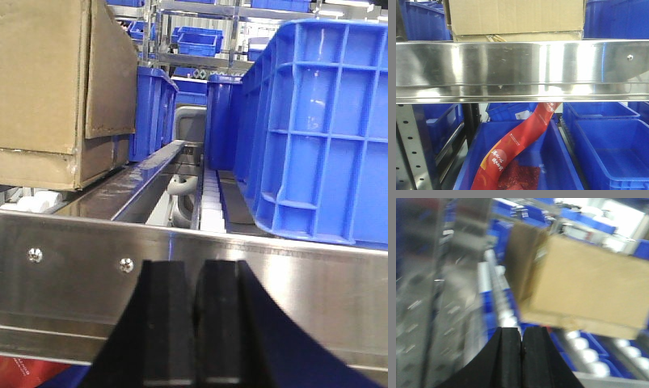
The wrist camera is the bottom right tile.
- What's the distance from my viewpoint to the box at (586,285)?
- The camera is 40.6 cm from the box at (586,285).
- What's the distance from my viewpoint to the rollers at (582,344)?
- The camera is 38.4 cm from the rollers at (582,344).
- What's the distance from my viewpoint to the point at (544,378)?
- The camera is 7.1 cm from the point at (544,378).
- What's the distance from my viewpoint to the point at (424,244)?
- The camera is 24.9 cm from the point at (424,244).
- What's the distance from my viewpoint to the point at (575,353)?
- The camera is 38.4 cm from the point at (575,353).
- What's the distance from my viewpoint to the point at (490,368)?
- The camera is 7.3 cm from the point at (490,368).
